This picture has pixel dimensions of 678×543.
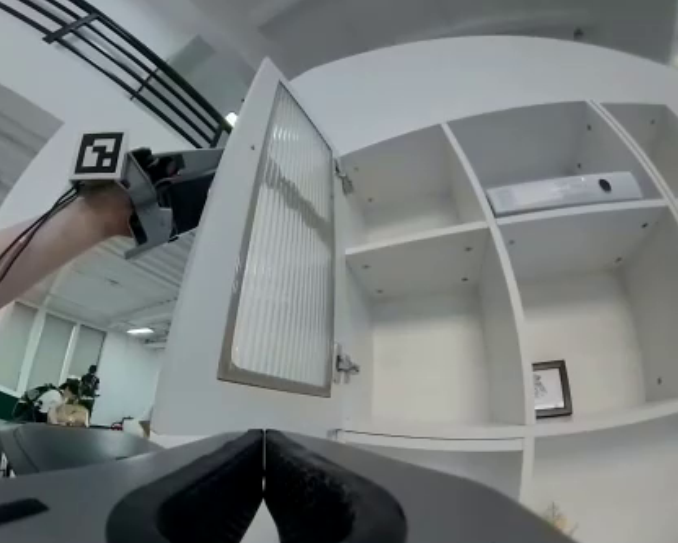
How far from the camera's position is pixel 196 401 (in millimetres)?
140

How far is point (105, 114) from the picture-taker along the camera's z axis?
2.894ft

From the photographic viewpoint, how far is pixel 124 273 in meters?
2.232

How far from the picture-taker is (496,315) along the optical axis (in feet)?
1.433

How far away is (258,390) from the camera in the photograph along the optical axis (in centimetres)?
20.4

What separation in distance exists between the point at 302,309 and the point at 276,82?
1.442ft

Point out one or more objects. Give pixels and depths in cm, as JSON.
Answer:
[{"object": "white cabinet", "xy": [486, 313], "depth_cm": 51.2}]

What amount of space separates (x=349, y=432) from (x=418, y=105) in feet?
4.108

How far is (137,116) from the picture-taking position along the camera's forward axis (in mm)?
1081

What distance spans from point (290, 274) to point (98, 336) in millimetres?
6829

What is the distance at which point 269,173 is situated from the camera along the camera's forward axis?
314 millimetres

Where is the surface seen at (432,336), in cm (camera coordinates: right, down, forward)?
(22.6, 14.8, 57.8)

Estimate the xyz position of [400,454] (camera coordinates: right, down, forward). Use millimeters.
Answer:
(157, 393, 469)

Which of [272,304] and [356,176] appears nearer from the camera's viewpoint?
[272,304]

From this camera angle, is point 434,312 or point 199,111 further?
point 199,111

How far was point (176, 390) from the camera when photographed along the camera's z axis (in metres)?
0.129

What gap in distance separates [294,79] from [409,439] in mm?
2548

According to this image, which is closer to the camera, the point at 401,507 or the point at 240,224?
the point at 401,507
